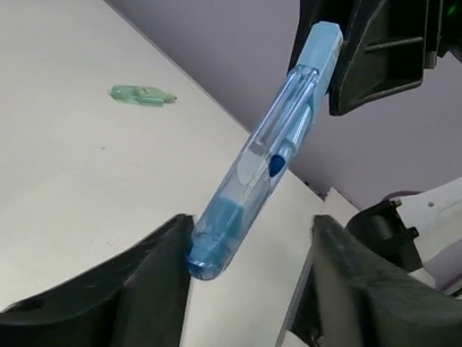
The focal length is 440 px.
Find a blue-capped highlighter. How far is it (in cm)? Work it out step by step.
Location: (272, 145)
Opposite edges: (248, 140), (289, 164)
Apparent size = sqrt((289 - 248)^2 + (164 - 140)^2) = 48 px
Actual size ≈ 1.5 cm
Distance = focal length * actual size / apparent size = 440 * 1.5 / 48 = 13.8 cm
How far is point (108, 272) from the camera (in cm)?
9.4
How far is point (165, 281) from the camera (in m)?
0.111
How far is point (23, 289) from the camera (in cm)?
32.6
